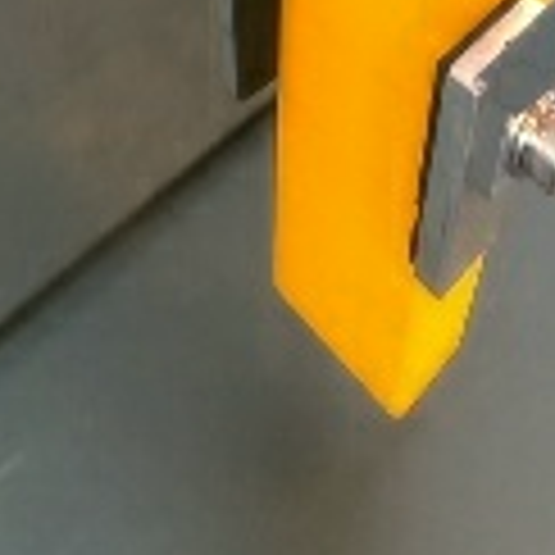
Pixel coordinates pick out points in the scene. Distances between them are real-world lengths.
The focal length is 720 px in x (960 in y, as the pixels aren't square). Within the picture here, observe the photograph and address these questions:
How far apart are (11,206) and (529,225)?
18.0 cm

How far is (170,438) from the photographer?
0.693 ft

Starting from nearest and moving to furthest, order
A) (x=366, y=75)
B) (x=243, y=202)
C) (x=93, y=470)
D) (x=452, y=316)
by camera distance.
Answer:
(x=366, y=75), (x=452, y=316), (x=93, y=470), (x=243, y=202)

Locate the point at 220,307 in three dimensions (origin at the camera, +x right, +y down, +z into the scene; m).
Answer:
(-0.019, 0.007, 0.236)

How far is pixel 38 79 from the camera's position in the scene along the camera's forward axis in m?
0.224

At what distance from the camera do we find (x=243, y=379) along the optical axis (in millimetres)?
223

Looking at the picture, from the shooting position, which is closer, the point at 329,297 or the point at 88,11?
the point at 329,297

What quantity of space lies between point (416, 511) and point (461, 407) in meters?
0.033

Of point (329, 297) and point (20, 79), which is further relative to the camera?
point (20, 79)

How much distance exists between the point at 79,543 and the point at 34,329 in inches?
2.28

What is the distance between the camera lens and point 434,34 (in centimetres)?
12.2

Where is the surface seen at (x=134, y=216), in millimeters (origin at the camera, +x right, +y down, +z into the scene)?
(-48, -16, 245)

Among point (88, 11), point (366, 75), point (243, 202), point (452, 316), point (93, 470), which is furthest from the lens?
point (243, 202)

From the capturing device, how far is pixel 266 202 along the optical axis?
260 mm

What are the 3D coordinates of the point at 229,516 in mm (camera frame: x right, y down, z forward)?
(-13, 50, 200)

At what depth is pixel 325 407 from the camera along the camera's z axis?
0.719ft

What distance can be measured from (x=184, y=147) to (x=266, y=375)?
0.071 m

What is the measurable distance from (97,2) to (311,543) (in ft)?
0.476

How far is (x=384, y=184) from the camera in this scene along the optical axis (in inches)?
5.99

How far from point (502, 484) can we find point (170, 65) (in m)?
0.151

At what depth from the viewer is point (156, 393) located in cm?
21.8

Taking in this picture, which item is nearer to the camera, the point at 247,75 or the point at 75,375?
the point at 247,75

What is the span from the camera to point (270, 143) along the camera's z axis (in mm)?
275
